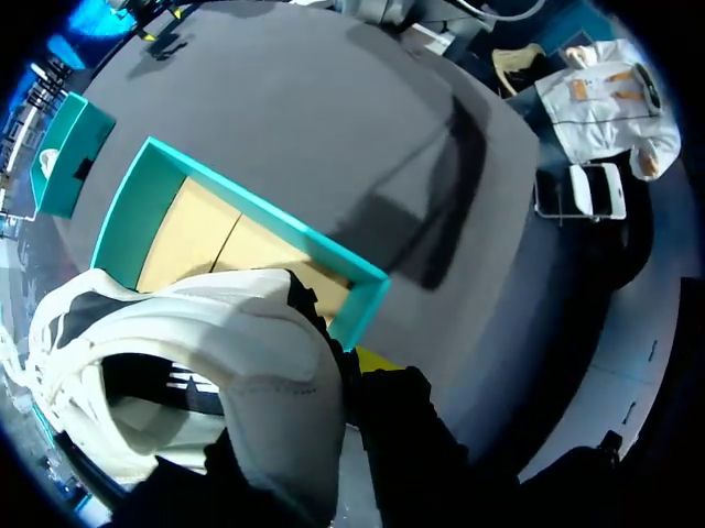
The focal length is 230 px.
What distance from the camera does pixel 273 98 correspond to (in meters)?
0.36

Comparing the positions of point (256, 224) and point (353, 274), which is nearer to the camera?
point (353, 274)

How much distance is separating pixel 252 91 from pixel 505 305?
1632 mm

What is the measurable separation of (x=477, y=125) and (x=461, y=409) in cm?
159.0

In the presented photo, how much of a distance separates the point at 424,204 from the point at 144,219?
1.599ft

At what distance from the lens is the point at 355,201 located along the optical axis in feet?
1.22

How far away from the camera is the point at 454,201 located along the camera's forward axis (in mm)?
392

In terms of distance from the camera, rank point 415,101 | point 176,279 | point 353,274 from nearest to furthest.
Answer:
point 353,274, point 176,279, point 415,101

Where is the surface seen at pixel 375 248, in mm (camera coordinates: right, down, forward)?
(51, -23, 375)

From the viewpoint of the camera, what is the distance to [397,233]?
0.38m

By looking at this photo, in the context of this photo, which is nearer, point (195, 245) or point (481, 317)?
point (195, 245)

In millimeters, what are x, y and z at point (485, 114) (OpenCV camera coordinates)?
(350, -364, 410)

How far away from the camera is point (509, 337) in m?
1.23

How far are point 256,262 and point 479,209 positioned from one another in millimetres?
424

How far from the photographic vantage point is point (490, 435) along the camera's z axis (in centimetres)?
120.3

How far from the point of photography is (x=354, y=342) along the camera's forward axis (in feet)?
0.75

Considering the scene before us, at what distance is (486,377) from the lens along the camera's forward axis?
1.20 meters
